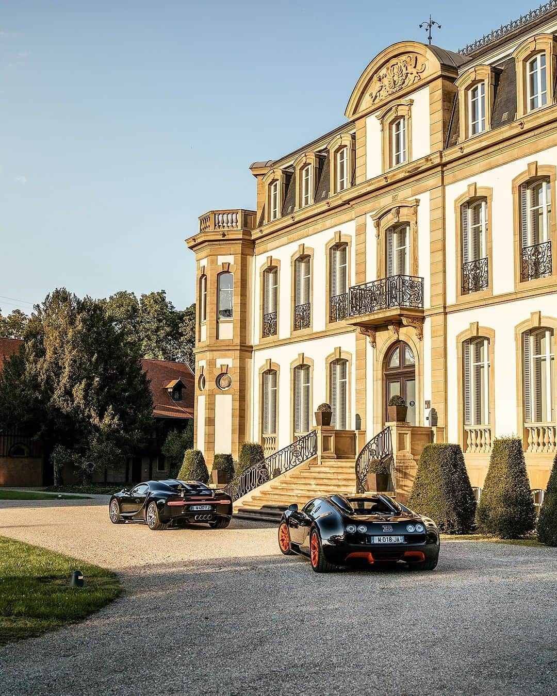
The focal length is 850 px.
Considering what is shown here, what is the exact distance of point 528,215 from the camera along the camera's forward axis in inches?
861

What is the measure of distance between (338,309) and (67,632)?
21315mm

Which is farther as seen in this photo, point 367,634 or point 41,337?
point 41,337

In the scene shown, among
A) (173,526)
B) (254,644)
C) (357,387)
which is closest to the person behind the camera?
(254,644)

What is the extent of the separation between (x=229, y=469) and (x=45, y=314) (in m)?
16.4

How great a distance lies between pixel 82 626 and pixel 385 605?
3356mm

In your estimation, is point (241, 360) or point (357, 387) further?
point (241, 360)

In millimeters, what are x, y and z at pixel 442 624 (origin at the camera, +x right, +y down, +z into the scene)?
(1602, 2699, 8297)

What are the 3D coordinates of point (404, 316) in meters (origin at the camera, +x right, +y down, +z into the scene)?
(3.63, -0.91, 24.47)

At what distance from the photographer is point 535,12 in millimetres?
24688

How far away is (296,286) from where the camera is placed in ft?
102

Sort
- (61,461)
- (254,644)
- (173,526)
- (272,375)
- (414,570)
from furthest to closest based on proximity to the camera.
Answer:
1. (61,461)
2. (272,375)
3. (173,526)
4. (414,570)
5. (254,644)

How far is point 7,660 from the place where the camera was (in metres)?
6.98

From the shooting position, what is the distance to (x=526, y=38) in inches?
882

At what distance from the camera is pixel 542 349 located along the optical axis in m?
21.3

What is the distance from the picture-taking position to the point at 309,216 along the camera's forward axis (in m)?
30.3

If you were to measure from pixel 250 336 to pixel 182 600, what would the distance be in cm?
2348

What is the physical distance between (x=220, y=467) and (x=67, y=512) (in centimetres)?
705

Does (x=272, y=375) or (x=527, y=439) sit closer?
(x=527, y=439)

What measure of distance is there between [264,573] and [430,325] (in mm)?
13572

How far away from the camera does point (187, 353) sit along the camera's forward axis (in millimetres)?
61781

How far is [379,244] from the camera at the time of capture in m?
26.6

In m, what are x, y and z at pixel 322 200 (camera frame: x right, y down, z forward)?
(1.55, -5.21, 29.97)
